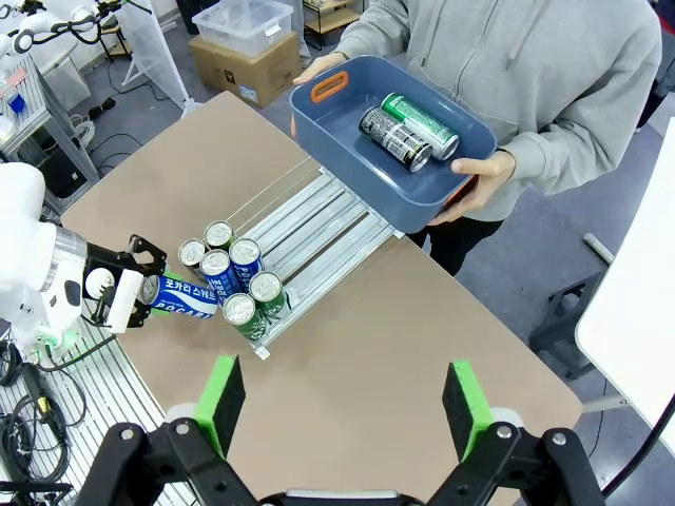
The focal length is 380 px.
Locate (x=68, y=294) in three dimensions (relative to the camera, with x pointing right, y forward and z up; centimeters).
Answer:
(-31.4, 36.5, -3.9)

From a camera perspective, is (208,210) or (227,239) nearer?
(227,239)

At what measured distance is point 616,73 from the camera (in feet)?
1.270

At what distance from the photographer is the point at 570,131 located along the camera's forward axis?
19.80 inches

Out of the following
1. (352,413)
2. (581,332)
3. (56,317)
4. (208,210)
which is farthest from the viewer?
(208,210)

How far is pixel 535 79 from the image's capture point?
45.9cm

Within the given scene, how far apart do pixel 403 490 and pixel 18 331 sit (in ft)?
3.192

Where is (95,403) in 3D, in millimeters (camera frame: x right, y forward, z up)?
(-597, 761, -351)

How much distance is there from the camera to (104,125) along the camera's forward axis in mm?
2153

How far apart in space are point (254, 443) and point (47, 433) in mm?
633

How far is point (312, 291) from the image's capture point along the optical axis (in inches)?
28.46

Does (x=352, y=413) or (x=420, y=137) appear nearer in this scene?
(x=420, y=137)

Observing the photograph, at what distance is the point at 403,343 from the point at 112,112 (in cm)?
259.1

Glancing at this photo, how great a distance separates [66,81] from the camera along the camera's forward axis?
2.094 metres

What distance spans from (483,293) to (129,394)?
1.490m

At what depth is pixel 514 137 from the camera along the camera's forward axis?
1.708 ft

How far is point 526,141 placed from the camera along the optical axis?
49.9 cm

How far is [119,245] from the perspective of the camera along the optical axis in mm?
787

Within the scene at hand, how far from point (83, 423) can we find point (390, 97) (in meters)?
0.996

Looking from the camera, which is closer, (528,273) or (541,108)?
(541,108)

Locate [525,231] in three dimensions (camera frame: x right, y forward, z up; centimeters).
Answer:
(97.8, 178.5, 15.6)

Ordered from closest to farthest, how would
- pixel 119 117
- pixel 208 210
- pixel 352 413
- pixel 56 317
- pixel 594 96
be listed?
pixel 56 317 < pixel 594 96 < pixel 352 413 < pixel 208 210 < pixel 119 117

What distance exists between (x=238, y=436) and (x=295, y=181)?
548mm
